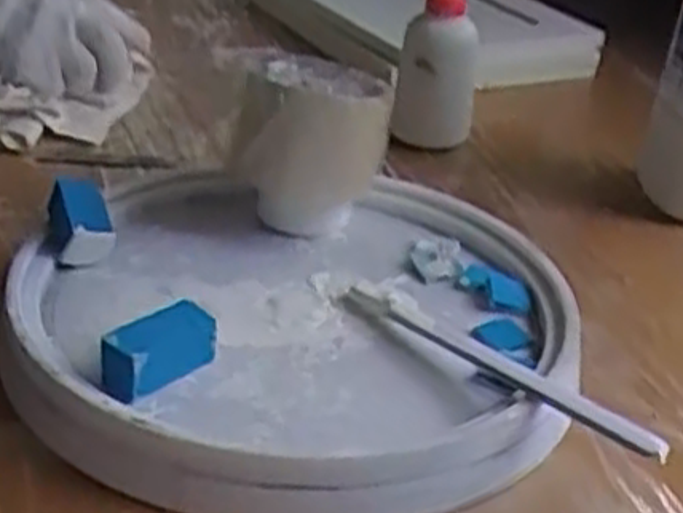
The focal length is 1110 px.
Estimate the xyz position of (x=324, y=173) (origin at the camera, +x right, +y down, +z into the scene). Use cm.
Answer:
(-1.0, -4.9, 66.3)

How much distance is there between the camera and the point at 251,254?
2.092 feet

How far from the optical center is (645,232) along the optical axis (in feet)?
2.598

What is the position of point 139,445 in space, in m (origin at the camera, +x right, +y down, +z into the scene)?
(-0.087, 0.081, 0.477)

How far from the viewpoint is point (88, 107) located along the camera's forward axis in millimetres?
860

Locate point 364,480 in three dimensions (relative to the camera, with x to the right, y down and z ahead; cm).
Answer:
(1.0, 9.6, 47.4)

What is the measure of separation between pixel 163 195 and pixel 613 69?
1.745 feet

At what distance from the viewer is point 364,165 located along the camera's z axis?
654mm

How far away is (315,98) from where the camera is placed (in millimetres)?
625

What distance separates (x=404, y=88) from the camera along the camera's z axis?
0.851 metres

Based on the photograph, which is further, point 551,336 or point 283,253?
point 283,253

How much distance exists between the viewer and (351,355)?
56.4 cm

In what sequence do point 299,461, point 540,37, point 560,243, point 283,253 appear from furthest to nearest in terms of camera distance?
point 540,37
point 560,243
point 283,253
point 299,461

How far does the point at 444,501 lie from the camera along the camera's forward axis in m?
0.495

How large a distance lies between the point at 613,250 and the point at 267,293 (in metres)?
0.294

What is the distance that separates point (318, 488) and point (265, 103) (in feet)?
0.776

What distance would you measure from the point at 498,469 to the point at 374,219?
8.54 inches

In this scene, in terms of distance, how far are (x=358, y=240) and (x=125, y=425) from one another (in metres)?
0.232

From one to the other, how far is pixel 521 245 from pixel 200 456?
10.70 inches

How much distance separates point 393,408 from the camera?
0.510 metres

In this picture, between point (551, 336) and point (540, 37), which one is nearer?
point (551, 336)

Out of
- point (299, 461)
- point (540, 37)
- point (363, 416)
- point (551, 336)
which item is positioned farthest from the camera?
point (540, 37)

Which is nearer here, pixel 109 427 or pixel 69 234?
pixel 109 427
